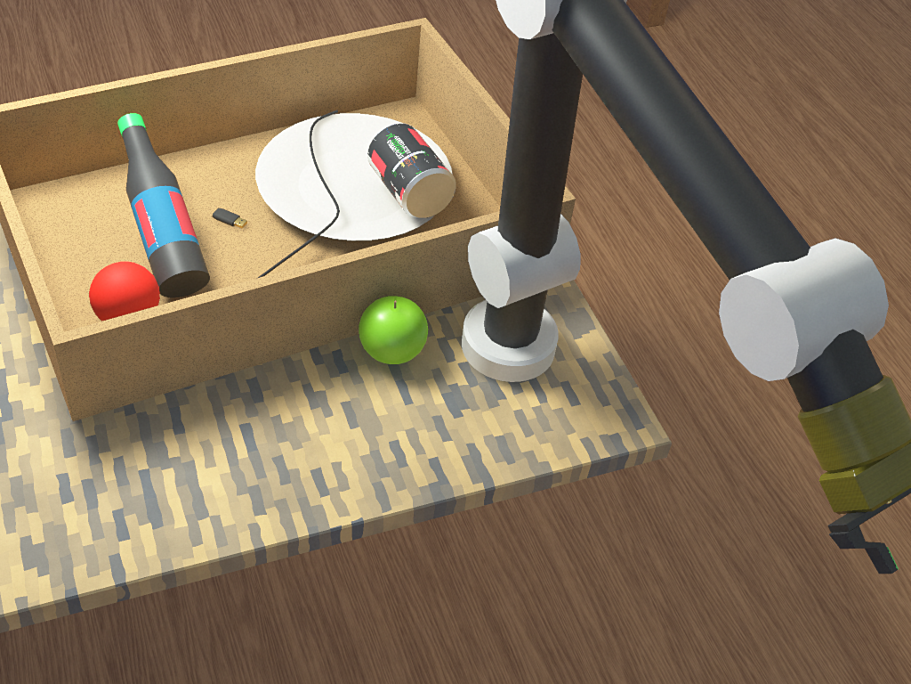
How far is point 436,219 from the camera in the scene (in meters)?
1.497

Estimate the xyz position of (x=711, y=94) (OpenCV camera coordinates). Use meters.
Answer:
(0.631, -0.609, 2.896)

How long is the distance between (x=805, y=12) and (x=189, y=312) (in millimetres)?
2491

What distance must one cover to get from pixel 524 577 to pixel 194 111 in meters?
0.916

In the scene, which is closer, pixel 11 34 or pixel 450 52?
pixel 450 52

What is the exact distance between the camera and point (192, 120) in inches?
59.85

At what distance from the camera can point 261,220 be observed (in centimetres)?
146.8

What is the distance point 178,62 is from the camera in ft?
9.181

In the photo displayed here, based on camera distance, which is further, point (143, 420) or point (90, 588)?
point (143, 420)

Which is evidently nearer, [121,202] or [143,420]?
[143,420]

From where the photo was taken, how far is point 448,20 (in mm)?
3022

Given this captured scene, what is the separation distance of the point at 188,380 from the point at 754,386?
130.6cm

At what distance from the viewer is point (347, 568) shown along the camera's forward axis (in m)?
1.909

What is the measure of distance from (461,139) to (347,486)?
0.566 metres

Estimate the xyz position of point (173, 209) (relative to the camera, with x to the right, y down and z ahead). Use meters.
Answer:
(-0.324, -0.152, 1.350)

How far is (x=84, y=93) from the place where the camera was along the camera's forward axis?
4.664 ft

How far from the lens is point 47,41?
281.2 cm
